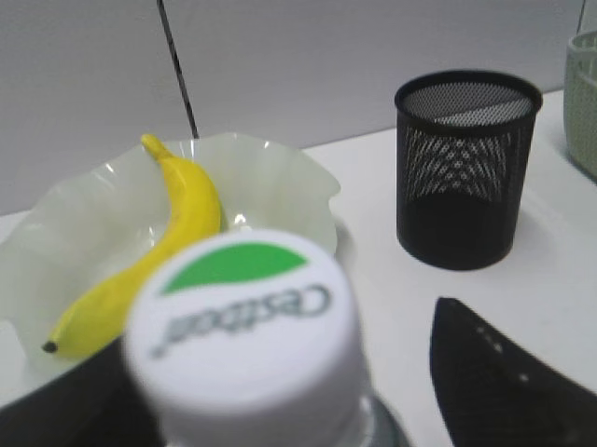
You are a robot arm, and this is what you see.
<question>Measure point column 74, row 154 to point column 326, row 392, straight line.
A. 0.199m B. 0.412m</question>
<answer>B</answer>
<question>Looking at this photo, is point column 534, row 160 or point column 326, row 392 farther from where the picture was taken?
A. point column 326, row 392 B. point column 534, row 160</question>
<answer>B</answer>
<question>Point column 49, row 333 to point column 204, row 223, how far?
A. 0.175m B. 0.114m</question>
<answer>B</answer>
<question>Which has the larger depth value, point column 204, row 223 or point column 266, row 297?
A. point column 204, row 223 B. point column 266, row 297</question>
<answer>A</answer>
